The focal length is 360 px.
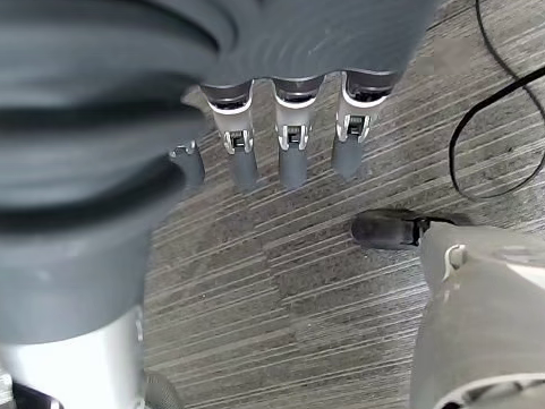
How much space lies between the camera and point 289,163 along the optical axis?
19.7 cm

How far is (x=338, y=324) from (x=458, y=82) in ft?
1.41

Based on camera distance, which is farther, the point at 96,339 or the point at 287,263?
the point at 287,263

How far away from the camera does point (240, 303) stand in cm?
66.0

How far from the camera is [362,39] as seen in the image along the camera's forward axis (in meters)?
0.08

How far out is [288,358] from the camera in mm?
642

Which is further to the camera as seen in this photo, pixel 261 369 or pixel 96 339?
pixel 261 369

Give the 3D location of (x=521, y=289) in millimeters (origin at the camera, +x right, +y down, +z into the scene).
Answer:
(137, 47, 195)

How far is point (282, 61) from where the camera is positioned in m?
0.08

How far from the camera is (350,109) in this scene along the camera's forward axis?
157mm

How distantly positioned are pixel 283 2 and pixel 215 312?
2.188 ft

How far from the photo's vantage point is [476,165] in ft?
1.79

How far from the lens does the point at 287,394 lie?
64.7 cm

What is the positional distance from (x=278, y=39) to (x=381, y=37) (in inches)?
1.09

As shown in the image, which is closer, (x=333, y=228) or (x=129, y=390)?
(x=129, y=390)

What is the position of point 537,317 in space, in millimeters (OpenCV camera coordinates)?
(115, 49, 154)

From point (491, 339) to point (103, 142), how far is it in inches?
6.19

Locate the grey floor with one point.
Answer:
(300,304)
